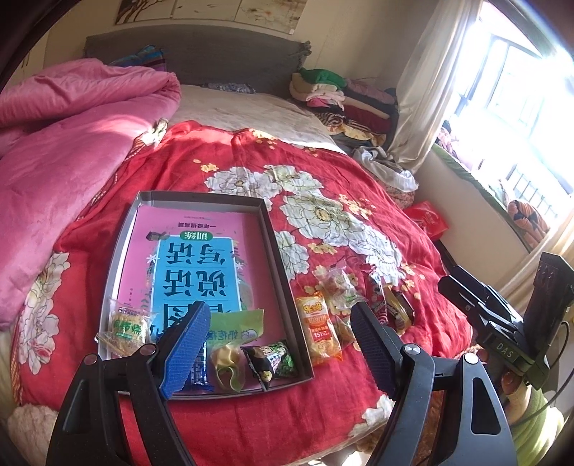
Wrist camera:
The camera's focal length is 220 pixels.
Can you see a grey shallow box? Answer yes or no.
yes
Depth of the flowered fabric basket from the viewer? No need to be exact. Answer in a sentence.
I can't find the flowered fabric basket in this picture.
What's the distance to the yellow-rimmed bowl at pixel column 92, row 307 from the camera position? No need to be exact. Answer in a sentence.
I can't find the yellow-rimmed bowl in this picture.
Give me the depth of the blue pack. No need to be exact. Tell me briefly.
Around 18 centimeters.
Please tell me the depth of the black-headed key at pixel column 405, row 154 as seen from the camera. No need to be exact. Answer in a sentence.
There isn't a black-headed key in this view.
